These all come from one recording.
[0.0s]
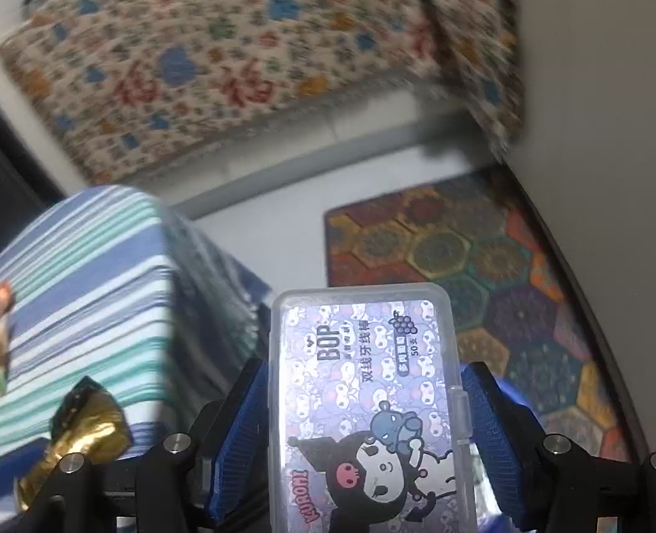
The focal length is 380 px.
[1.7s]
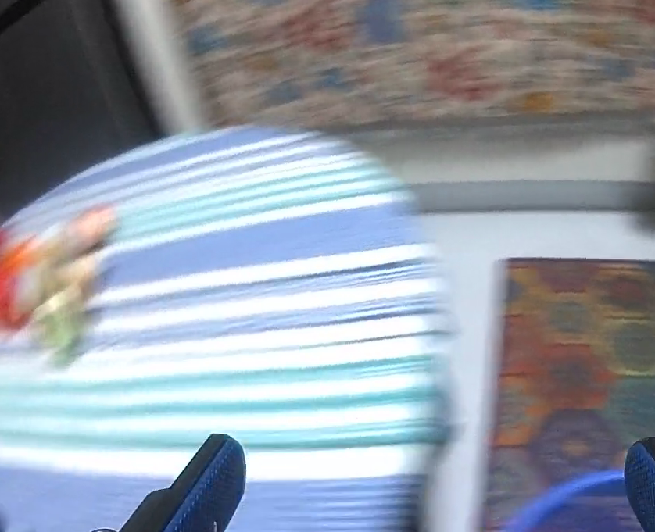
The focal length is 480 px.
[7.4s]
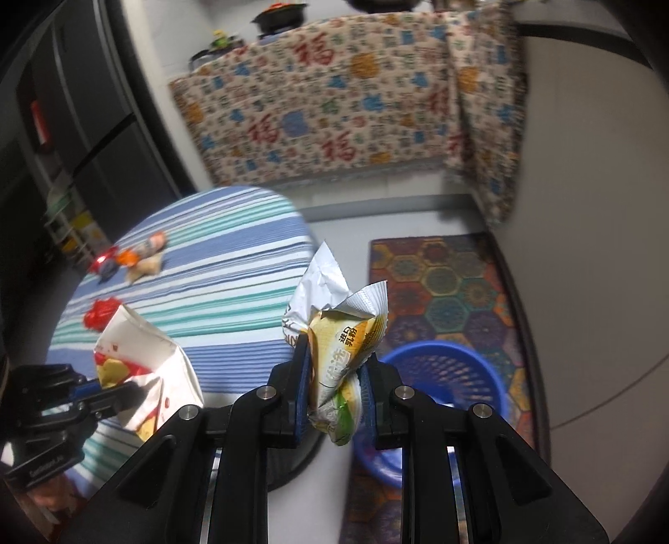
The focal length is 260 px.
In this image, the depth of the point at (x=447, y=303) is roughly 0.750m.
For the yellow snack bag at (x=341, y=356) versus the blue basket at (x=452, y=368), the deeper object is the blue basket.
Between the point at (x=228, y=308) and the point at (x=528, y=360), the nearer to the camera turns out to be the point at (x=228, y=308).
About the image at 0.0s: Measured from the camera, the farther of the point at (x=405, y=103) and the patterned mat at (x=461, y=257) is the point at (x=405, y=103).
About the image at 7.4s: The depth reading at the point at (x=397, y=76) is 0.612m.
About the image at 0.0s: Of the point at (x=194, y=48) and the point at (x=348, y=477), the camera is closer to the point at (x=348, y=477).
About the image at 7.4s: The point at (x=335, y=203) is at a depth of 1.069m.
